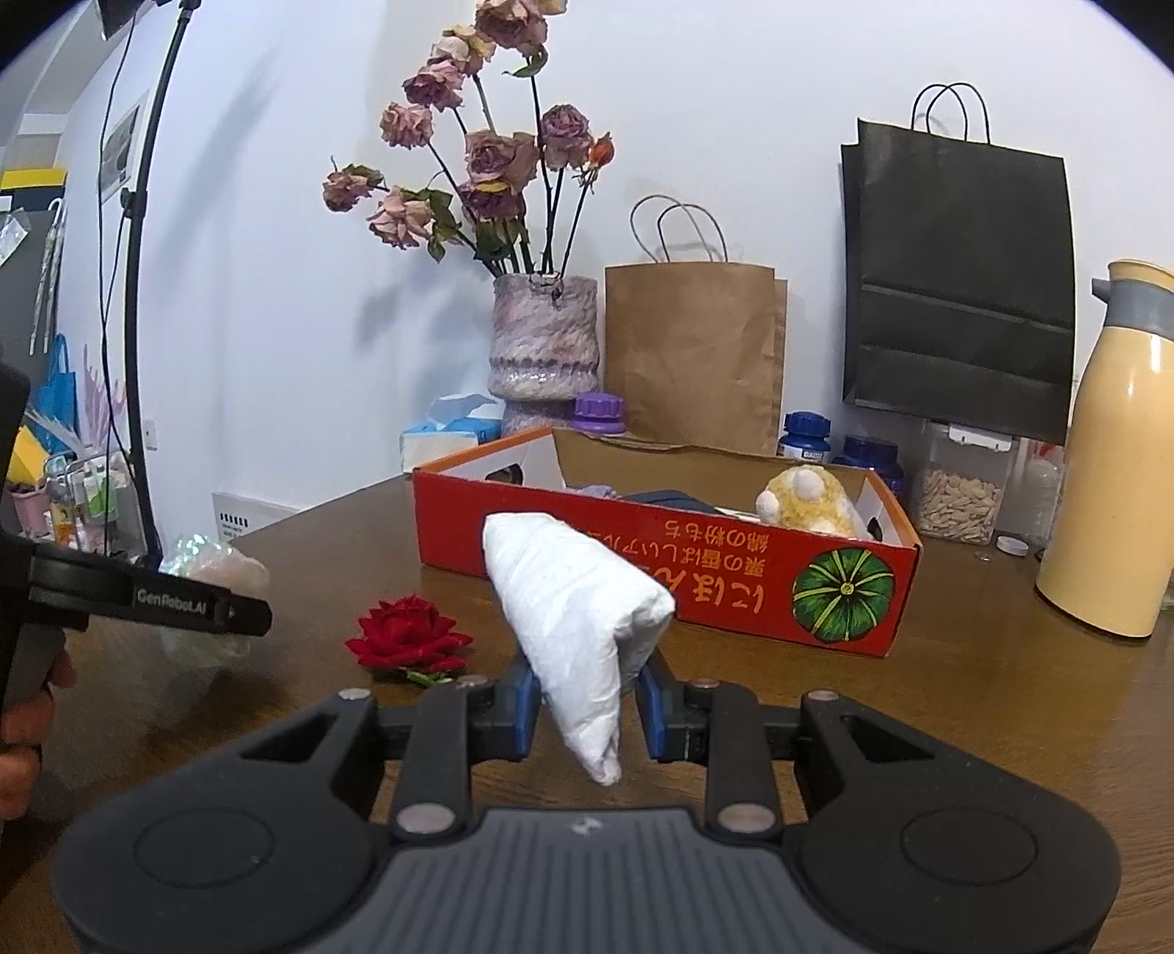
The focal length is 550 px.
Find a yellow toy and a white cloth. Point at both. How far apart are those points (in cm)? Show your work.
Yellow toy: pixel (805, 498), depth ≈ 32.7 cm
White cloth: pixel (588, 617), depth ≈ 11.2 cm
Gap in the image plane ≈ 14.2 cm
Depth gap = 32.7 - 11.2 = 21.5 cm
Straight-line distance = sqrt(gap in the image plane^2 + depth gap^2) = sqrt(14.2^2 + 21.5^2) = 25.8 cm
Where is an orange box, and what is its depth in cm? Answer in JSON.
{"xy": [739, 574], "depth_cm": 29.8}
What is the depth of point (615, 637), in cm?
10.8
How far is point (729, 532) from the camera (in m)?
0.292
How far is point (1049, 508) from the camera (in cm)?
51.3
